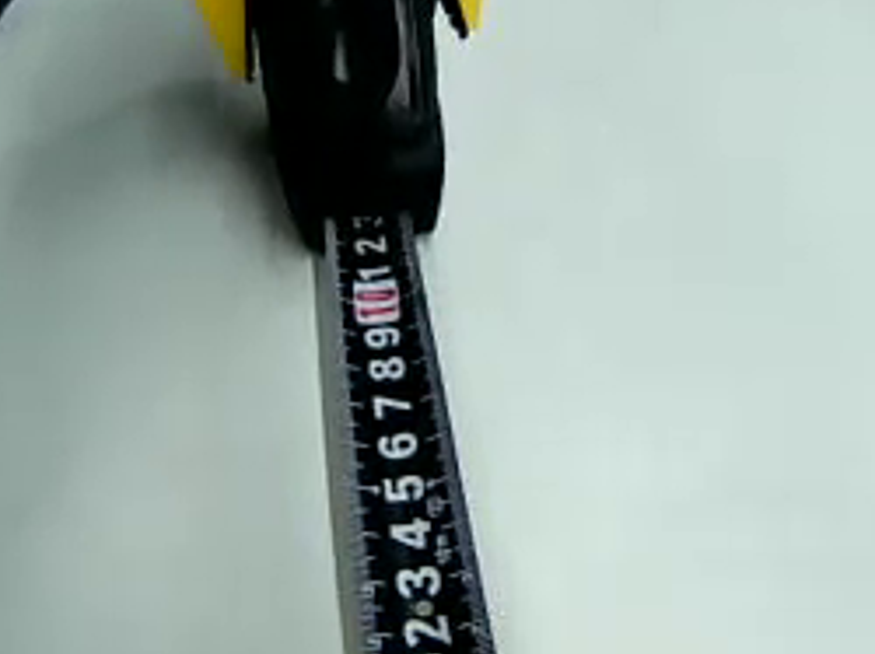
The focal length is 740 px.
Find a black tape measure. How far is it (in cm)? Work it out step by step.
Location: (411, 557)
Endpoints: (343, 496), (456, 474)
Size in pixels = sqrt((456 - 343)**2 + (496 - 474)**2) = 115 px
True size ~ 2.3 cm
Distance = focal length * true size / size in pixels = 740 * 2.3 / 115 = 14.8 cm
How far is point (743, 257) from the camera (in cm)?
19.7
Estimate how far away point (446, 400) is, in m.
0.16
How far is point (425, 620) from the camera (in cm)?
12.7
